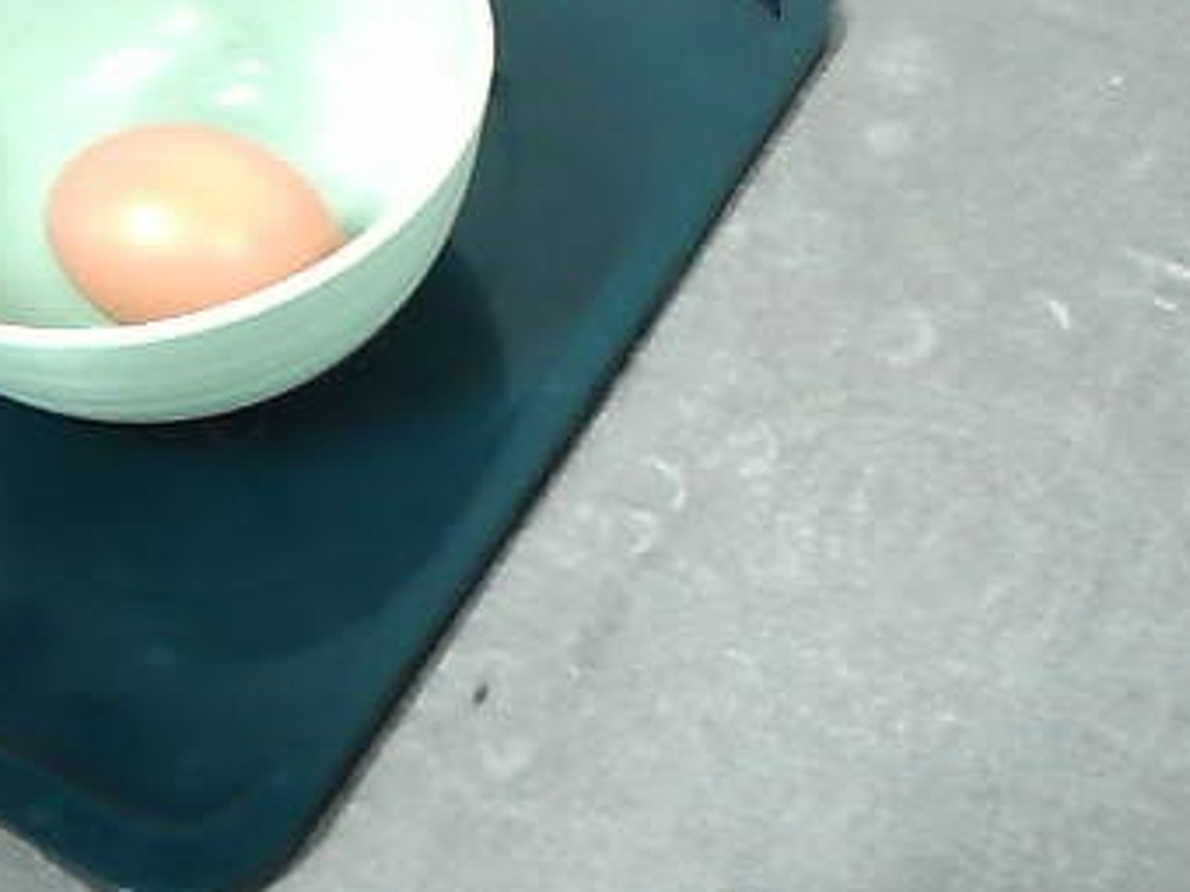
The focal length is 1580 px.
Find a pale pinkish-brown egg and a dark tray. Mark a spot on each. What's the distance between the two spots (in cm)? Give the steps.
Pale pinkish-brown egg: pixel (176, 222), depth: about 30.1 cm
Dark tray: pixel (131, 634), depth: about 30.1 cm
Difference across the image: about 7.9 cm
Depth difference = 30.1 - 30.1 = 0.0 cm
Total distance = sqrt(difference across the image^2 + depth difference^2) = sqrt(7.9^2 + 0.0^2) = 7.9 cm
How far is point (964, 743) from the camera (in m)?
0.281
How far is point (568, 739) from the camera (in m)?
0.287
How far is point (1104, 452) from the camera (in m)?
0.309
